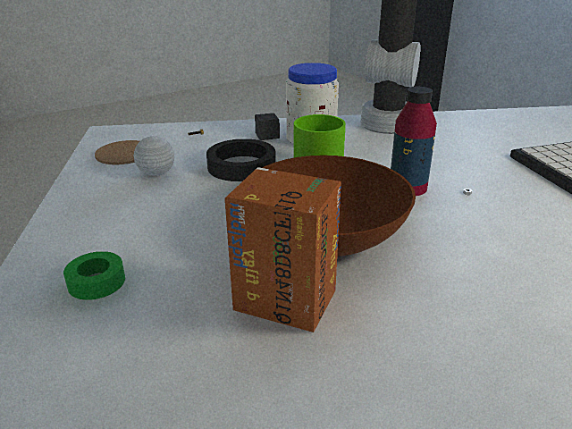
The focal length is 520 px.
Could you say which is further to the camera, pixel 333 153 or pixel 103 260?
pixel 333 153

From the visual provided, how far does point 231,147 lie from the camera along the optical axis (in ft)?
2.619

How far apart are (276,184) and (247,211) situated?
4.0 centimetres

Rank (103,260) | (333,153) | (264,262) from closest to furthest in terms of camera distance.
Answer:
1. (264,262)
2. (103,260)
3. (333,153)

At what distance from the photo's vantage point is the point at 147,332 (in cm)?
46.7

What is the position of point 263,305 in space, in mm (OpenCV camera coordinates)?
(-21, 83, 474)

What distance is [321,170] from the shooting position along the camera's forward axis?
0.666m

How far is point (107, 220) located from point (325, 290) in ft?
1.021

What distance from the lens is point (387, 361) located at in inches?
17.16

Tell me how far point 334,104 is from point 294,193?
41.3cm

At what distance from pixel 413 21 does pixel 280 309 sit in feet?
1.873

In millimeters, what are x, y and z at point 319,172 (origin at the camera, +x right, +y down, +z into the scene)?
(43, -53, 666)

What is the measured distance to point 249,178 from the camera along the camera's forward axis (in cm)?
46.3

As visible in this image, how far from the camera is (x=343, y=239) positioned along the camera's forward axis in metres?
0.505

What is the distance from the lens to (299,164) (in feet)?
2.167

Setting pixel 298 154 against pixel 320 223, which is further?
pixel 298 154

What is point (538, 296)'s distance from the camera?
20.05 inches
